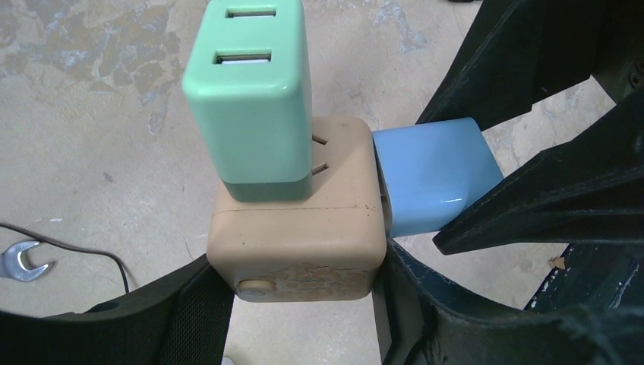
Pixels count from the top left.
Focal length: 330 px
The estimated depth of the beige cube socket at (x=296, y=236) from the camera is 10 cm.
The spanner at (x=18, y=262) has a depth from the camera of 26 cm.
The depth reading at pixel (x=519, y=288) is 31 cm.
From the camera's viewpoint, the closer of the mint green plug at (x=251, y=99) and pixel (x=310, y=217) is the mint green plug at (x=251, y=99).
